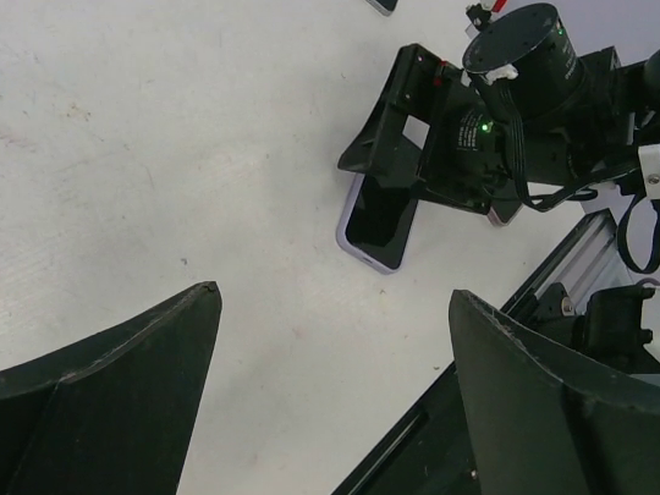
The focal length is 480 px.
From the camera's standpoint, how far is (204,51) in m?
0.406

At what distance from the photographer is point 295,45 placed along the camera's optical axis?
46.2cm

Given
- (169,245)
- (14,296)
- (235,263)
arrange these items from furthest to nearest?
(235,263) > (169,245) > (14,296)

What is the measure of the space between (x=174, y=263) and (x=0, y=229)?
0.108 meters

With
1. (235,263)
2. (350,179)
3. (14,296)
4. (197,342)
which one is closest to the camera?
(197,342)

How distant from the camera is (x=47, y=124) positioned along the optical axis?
32.9cm

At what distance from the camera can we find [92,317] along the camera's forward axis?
32.1 centimetres

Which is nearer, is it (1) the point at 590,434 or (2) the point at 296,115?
(1) the point at 590,434

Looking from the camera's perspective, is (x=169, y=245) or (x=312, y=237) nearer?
(x=169, y=245)

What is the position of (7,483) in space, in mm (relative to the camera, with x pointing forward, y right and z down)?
(64, -42, 31)

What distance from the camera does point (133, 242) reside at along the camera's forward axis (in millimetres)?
345

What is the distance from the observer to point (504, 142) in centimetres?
31.9

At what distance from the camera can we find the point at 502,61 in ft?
0.843

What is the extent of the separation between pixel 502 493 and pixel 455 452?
41.2 cm

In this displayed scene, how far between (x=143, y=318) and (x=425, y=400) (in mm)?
399

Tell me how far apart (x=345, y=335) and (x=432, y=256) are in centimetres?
14.2

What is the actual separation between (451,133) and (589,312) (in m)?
0.269

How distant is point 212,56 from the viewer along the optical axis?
0.409m

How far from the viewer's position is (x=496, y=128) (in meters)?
0.322

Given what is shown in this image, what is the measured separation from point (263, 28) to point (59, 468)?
1.448 feet

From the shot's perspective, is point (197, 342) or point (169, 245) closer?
point (197, 342)

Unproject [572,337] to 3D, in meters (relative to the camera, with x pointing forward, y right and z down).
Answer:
(0.507, 0.262, 0.098)

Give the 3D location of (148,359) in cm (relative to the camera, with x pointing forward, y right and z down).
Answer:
(10.2, -3.8, 2.3)
